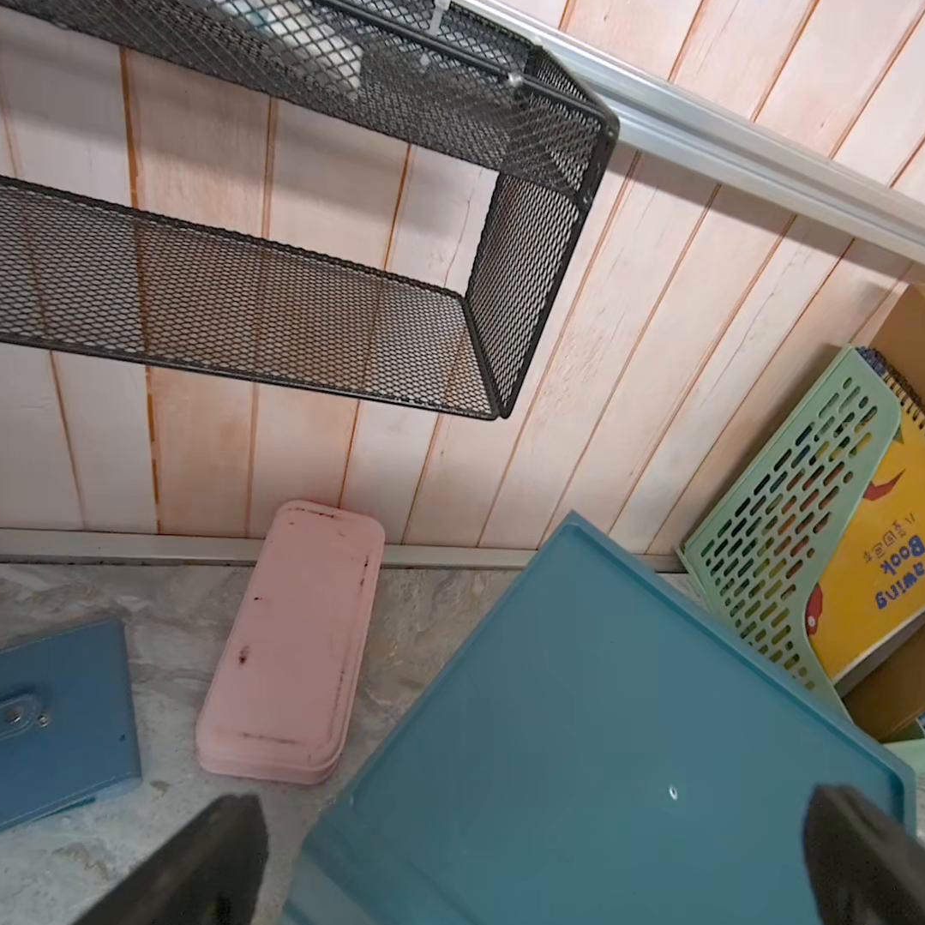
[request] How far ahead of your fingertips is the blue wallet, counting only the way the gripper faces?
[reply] 16.7 cm
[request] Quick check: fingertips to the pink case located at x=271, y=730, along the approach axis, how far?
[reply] 19.6 cm
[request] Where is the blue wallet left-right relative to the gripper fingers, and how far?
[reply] 27.9 cm to the left
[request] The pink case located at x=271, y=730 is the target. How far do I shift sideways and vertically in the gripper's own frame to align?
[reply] 16.5 cm to the left; 20.6 cm down
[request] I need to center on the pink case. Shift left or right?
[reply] left
